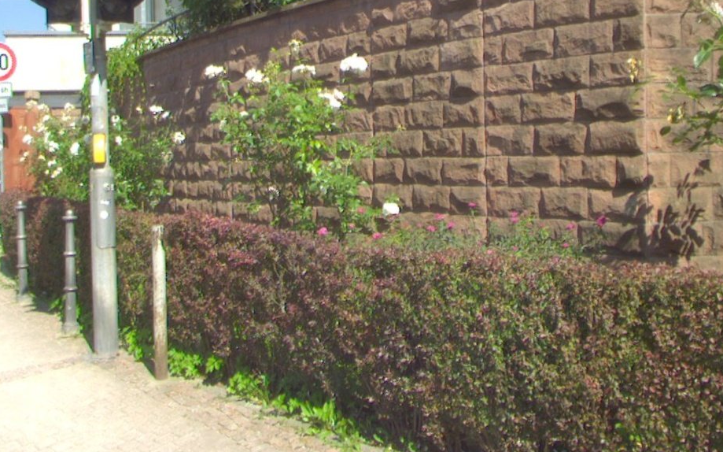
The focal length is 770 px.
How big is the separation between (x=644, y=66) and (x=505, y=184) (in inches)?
42.5

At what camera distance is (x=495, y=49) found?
4.78 m

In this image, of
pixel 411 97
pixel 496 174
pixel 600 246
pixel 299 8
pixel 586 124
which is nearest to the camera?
pixel 600 246

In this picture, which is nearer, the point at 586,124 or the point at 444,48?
the point at 586,124

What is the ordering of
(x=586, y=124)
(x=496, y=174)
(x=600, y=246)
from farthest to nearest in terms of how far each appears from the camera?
(x=496, y=174) > (x=586, y=124) > (x=600, y=246)

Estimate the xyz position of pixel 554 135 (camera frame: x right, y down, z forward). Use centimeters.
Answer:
(112, -51, 452)

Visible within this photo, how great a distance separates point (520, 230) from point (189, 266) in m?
2.02

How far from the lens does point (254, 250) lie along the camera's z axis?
4269 mm

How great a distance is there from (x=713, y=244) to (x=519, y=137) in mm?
1198

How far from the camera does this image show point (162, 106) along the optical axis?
841cm

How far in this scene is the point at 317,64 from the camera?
6043 mm

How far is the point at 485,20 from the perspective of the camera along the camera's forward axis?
4790 millimetres

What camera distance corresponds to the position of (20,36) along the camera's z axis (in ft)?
39.9

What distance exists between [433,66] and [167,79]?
4.15 m

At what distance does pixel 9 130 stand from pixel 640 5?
10.5 metres

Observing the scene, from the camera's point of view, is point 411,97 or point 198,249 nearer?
point 198,249

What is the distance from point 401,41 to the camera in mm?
5300

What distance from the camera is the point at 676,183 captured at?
4.21 metres

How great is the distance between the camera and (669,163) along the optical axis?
4.20 m

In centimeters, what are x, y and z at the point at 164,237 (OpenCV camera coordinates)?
(-118, 6, 458)

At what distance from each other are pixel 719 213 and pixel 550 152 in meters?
0.94

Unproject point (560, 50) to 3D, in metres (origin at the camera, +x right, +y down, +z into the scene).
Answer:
(1.15, -0.98, 4.48)

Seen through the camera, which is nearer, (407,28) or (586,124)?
(586,124)
